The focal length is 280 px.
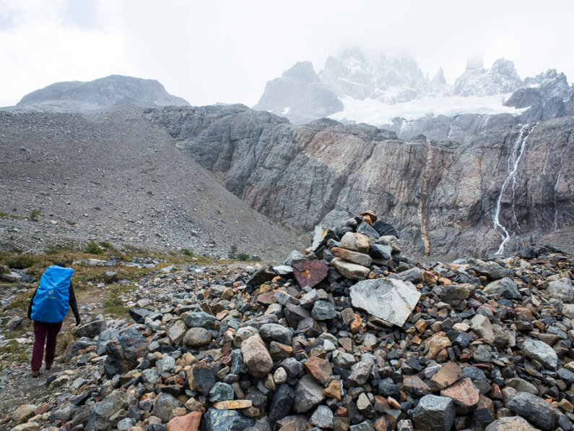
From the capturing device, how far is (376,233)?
32.4ft

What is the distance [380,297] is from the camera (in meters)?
6.47

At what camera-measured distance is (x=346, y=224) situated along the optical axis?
10045 mm

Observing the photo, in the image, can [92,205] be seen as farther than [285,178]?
No

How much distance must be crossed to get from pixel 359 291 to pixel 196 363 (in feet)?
12.6

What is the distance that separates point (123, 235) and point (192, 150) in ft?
163

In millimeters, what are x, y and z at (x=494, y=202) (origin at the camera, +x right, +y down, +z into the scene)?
(39379, -2534, 53243)

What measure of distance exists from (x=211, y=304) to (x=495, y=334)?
6.61 m

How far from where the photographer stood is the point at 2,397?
5.76 m

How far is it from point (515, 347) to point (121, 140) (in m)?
76.5

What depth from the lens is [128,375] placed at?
212 inches

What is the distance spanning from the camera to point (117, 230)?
3153 cm

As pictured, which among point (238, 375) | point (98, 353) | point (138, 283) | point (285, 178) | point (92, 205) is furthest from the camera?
point (285, 178)

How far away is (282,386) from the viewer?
4.70 m

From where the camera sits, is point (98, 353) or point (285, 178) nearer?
point (98, 353)

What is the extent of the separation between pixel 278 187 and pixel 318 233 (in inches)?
2332

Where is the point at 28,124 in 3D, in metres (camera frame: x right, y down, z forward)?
(-49.23, -17.41, 54.54)

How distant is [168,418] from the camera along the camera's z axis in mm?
4555

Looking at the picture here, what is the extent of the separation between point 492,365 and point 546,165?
212 ft

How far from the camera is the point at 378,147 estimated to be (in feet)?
217

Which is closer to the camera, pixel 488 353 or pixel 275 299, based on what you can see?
pixel 488 353

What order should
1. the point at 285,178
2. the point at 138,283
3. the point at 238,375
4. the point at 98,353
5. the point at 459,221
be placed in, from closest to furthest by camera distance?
the point at 238,375
the point at 98,353
the point at 138,283
the point at 459,221
the point at 285,178

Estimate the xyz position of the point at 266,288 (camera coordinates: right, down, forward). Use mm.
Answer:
(-537, 1965, 7593)
